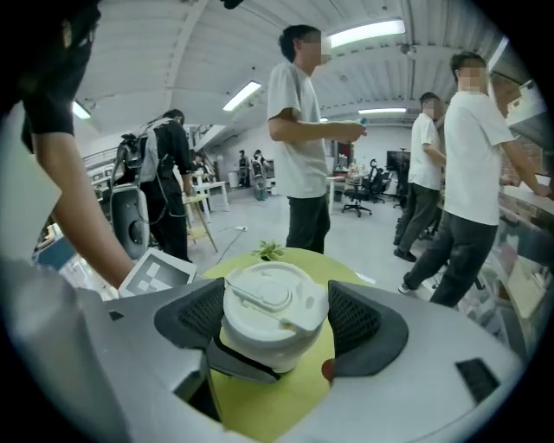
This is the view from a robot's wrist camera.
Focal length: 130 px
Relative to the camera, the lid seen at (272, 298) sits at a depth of 8 cm.
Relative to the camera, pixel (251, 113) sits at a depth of 341 cm.
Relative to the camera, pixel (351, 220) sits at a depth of 234 cm.
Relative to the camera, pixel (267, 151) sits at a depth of 454 cm.
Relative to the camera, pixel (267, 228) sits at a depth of 221 cm.
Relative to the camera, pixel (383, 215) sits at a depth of 244 cm.
